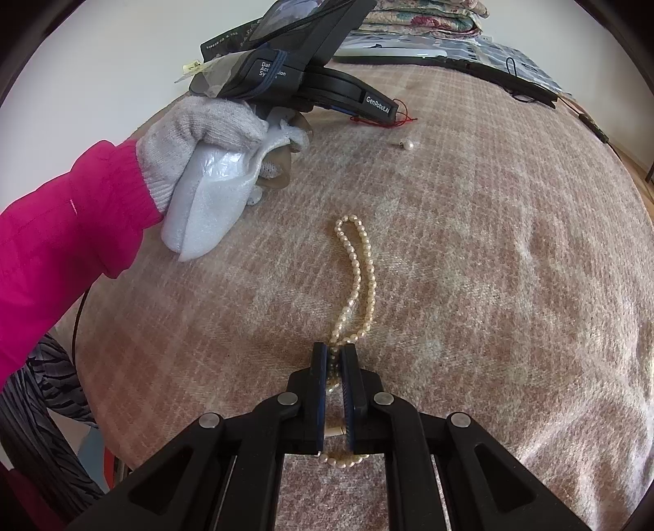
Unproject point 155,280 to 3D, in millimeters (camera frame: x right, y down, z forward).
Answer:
(-146, -3, 175)

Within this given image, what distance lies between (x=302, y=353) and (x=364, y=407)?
59 mm

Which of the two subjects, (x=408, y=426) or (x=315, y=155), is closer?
(x=408, y=426)

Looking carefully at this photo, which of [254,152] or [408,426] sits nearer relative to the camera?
[408,426]

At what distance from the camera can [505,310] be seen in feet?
0.364

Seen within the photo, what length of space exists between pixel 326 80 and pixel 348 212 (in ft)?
0.284

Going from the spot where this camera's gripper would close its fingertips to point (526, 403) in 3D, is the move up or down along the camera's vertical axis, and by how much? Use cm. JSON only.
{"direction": "down", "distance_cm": 2.2}

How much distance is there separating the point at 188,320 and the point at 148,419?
0.080m

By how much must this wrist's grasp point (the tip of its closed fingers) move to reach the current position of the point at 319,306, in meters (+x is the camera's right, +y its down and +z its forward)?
(-0.006, -0.025, 0.006)

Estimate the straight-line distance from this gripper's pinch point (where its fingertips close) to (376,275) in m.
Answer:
0.049

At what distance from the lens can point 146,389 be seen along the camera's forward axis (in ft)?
0.435

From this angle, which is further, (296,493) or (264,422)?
(296,493)

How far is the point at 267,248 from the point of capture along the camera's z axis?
6.33 inches

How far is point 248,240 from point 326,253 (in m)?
0.059

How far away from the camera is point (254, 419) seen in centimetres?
6.4

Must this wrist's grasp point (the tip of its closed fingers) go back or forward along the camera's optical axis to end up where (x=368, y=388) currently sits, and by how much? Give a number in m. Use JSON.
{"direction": "back", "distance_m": 0.046}

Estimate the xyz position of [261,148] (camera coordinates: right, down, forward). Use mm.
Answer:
(-43, -85, 138)

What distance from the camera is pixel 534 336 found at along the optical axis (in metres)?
0.099

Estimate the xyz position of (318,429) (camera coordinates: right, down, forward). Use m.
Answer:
(-0.003, 0.043, 0.066)

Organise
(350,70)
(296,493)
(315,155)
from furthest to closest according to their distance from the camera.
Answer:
1. (350,70)
2. (315,155)
3. (296,493)

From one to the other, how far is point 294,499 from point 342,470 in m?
0.031

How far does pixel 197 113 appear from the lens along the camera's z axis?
101 millimetres

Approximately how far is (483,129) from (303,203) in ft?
0.655

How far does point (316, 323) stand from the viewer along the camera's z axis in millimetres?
131

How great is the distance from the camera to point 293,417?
7.1cm

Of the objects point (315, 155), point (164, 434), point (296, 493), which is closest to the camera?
point (296, 493)

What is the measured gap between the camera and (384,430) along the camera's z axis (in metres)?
0.065
